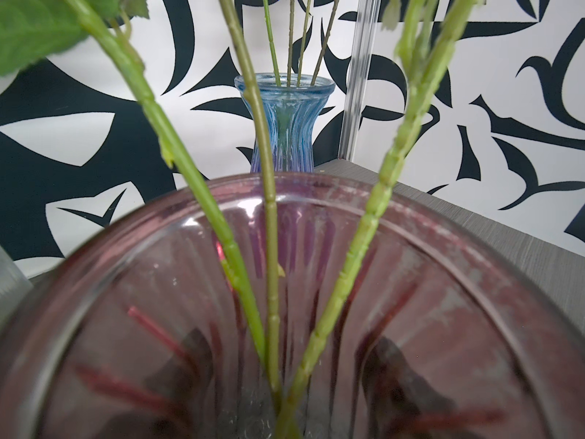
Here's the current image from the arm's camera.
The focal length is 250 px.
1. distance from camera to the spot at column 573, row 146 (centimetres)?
41.3
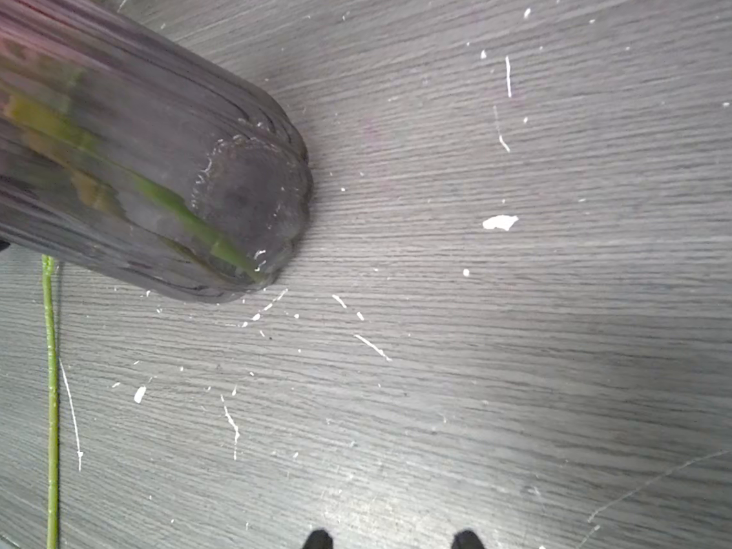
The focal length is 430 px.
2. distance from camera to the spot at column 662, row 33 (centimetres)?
15.0
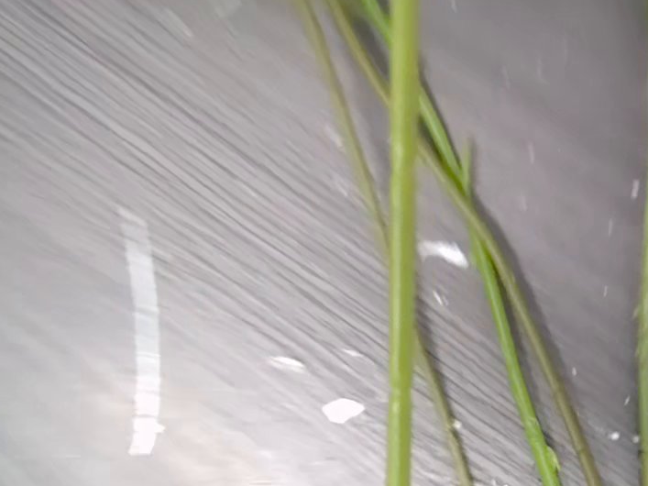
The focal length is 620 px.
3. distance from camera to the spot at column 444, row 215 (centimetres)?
21.3
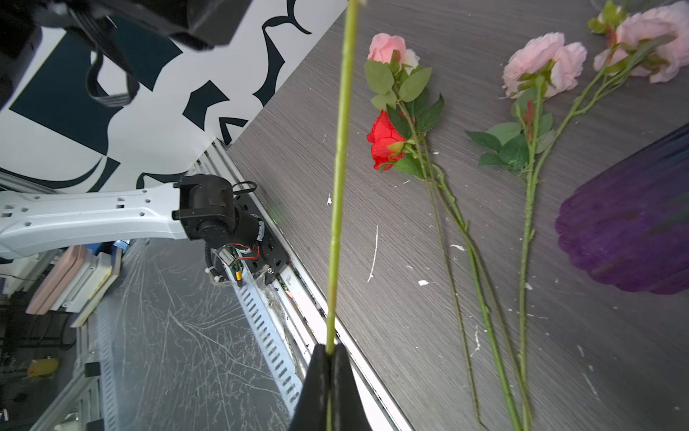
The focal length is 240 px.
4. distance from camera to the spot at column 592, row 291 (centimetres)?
24.2
